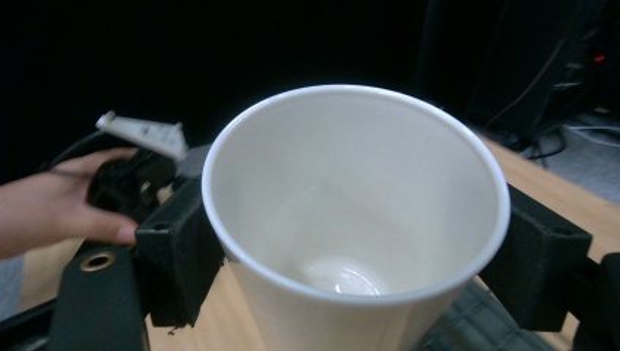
Input: Give the depth of the white paper cup at (351, 220) relative to the camera. A rough figure will do.
Output: Roughly 5 inches
Input: the depth at pixel (540, 75)? A rough figure will do.
Output: Roughly 47 inches
Input: How far off is pixel (294, 240) from pixel (82, 170)? A rough figure will do.
Output: Roughly 9 inches
